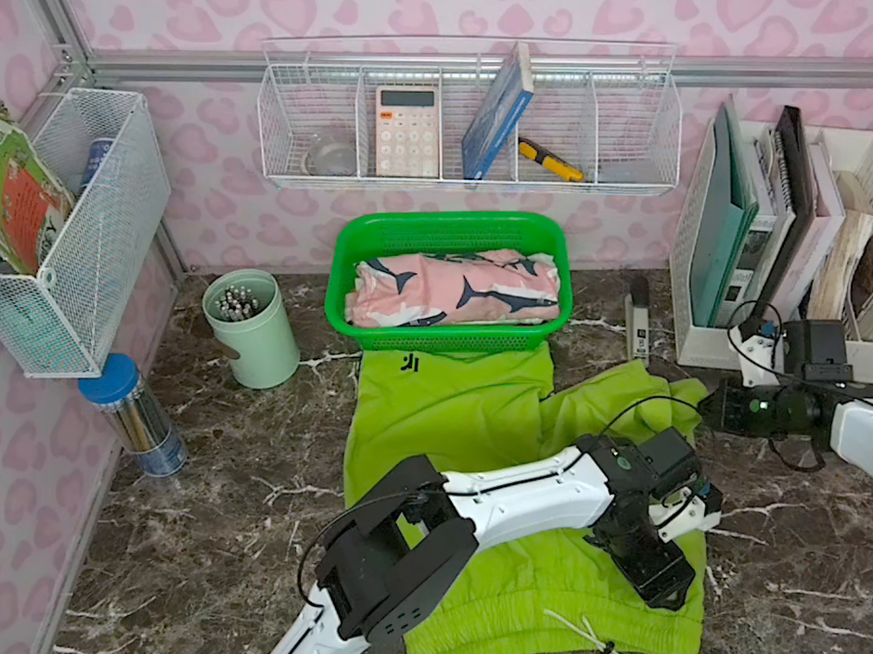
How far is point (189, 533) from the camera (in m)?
0.926
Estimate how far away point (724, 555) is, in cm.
90.1
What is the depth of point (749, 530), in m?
0.925
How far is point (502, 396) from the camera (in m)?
1.040
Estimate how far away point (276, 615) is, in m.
0.857
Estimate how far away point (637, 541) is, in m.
0.763
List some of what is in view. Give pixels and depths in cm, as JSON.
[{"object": "pink shark print shorts", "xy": [491, 287], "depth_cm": 100.6}, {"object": "mint green cup", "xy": [248, 312], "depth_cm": 94.7}, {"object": "dark green folder", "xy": [729, 220], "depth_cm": 87.9}, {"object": "blue lid pencil jar", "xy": [140, 422], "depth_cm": 88.3}]
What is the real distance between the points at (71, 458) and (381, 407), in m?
0.434
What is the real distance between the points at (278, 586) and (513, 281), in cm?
51.7
